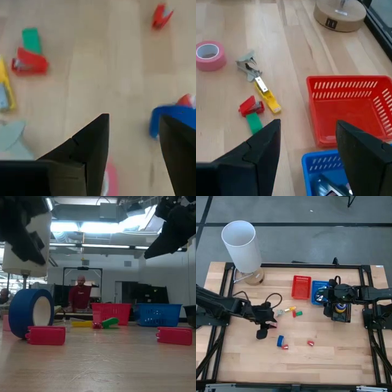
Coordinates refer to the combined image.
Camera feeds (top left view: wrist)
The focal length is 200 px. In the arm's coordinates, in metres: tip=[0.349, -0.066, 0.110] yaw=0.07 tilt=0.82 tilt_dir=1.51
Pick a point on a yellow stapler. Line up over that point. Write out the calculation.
Yellow stapler: pixel (0, 92)
Going straight down, the gripper lands at: (109, 154)
Gap right in the picture ≈ -0.125 m
Gap up in the picture ≈ 0.062 m
Picture right, in the arm's axes = (cos(yaw), sin(yaw)) = (cos(0.07), sin(0.07)) = (0.998, 0.070)
Picture up, in the arm's axes = (-sin(yaw), cos(yaw)) = (-0.070, 0.998)
Move = gap right · picture right + gap up · picture up = -0.125 · (0.998, 0.070) + 0.062 · (-0.070, 0.998) = (-0.129, 0.053) m
Target = tip + move = (0.349, -0.066) + (-0.129, 0.053) = (0.220, -0.013) m
Distance to move = √((-0.129)² + 0.053²) = 0.139 m
Already lined up (within 0.02 m)? 0.139 ≥ 0.02, so no
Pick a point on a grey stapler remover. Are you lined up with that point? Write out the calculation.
Grey stapler remover: pixel (4, 137)
Going straight down, the gripper lands at: (109, 154)
Gap right in the picture ≈ -0.098 m
Gap up in the picture ≈ 0.006 m
Picture right, in the arm's axes = (cos(yaw), sin(yaw)) = (cos(0.07), sin(0.07)) = (0.998, 0.070)
Picture up, in the arm's axes = (-sin(yaw), cos(yaw)) = (-0.070, 0.998)
Move = gap right · picture right + gap up · picture up = -0.098 · (0.998, 0.070) + 0.006 · (-0.070, 0.998) = (-0.098, -0.001) m
Target = tip + move = (0.349, -0.066) + (-0.098, -0.001) = (0.251, -0.067) m
Distance to move = √((-0.098)² + (-0.001)²) = 0.098 m
Lined up (within 0.02 m)? 0.098 ≥ 0.02, so no
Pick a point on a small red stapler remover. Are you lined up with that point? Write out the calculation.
Small red stapler remover: pixel (190, 101)
Going straight down, the gripper lands at: (109, 154)
Gap right in the picture ≈ 0.098 m
Gap up in the picture ≈ 0.062 m
Picture right, in the arm's axes = (cos(yaw), sin(yaw)) = (cos(0.07), sin(0.07)) = (0.998, 0.070)
Picture up, in the arm's axes = (-sin(yaw), cos(yaw)) = (-0.070, 0.998)
Move = gap right · picture right + gap up · picture up = 0.098 · (0.998, 0.070) + 0.062 · (-0.070, 0.998) = (0.093, 0.069) m
Target = tip + move = (0.349, -0.066) + (0.093, 0.069) = (0.442, 0.003) m
Distance to move = √(0.093² + 0.069²) = 0.116 m
Lined up (within 0.02 m)? 0.116 ≥ 0.02, so no
